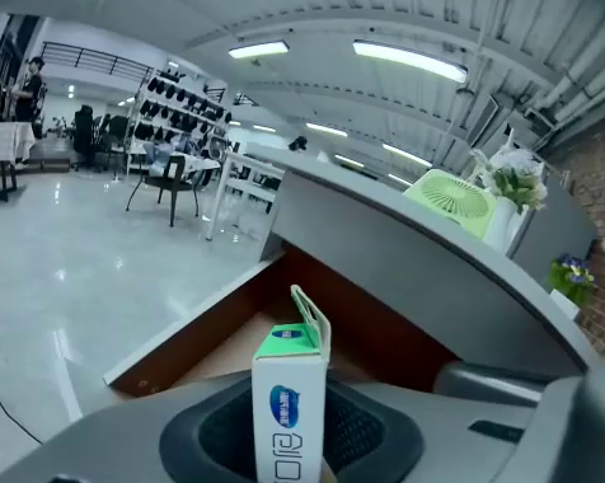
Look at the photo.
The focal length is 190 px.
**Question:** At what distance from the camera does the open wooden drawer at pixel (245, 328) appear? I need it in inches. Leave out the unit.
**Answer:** 11.2

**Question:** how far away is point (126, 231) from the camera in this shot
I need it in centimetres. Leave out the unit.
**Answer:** 117.2

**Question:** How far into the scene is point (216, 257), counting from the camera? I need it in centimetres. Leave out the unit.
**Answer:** 142.3

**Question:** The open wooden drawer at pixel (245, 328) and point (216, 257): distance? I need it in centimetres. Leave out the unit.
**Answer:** 128.0

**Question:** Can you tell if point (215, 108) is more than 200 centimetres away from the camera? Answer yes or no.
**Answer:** yes

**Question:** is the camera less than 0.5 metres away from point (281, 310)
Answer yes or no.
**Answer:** yes

